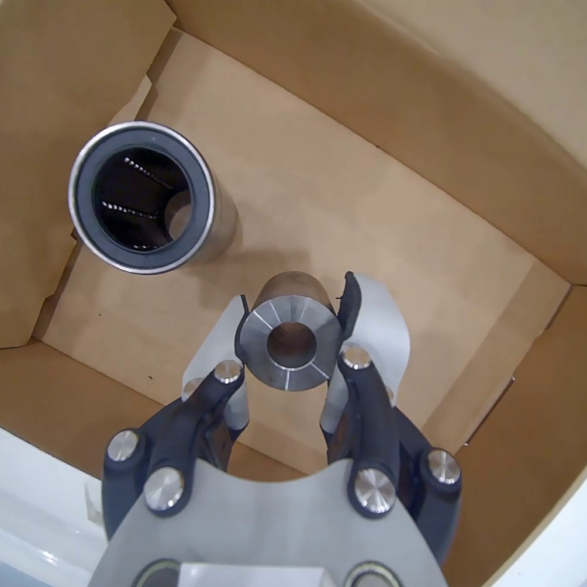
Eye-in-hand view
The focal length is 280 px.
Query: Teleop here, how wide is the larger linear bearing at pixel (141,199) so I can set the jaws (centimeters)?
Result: It measures about 5.1 cm.
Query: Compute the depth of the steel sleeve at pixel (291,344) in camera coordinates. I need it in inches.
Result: 4.3 in.
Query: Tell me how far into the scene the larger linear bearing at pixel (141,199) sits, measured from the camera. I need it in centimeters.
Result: Roughly 12.9 cm from the viewpoint.
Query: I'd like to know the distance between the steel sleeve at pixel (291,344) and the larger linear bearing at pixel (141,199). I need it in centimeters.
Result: ~9.6 cm
